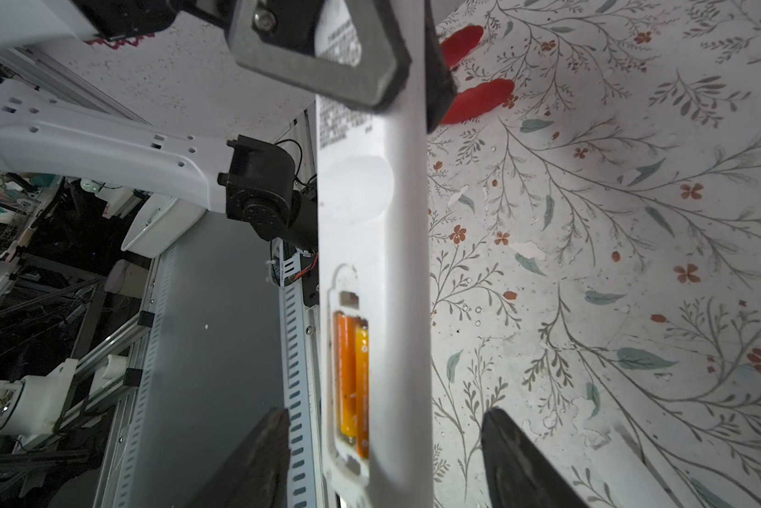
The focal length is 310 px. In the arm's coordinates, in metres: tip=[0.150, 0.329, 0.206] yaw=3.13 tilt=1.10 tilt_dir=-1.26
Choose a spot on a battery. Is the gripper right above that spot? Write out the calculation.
Battery: at (363, 325)
Where the gripper would land: (393, 426)
Error right in the image ≈ -0.003 m
Error up in the image ≈ 0.028 m
Image right, in the arm's axes = (cos(yaw), sin(yaw)) = (cos(3.13), sin(3.13)) = (-1.000, 0.012)
Image up, in the arm's axes = (-sin(yaw), cos(yaw)) = (-0.012, -1.000)
Move = error right * image right + error up * image up = -0.003 * (-1.000, 0.012) + 0.028 * (-0.012, -1.000) = (0.003, -0.028) m
Target = tip + move = (0.150, 0.329) + (0.003, -0.028) = (0.153, 0.301) m
Distance to move = sqrt(0.003^2 + (-0.028)^2) = 0.028 m
Lined up (within 0.02 m)? 0.028 >= 0.02, so no
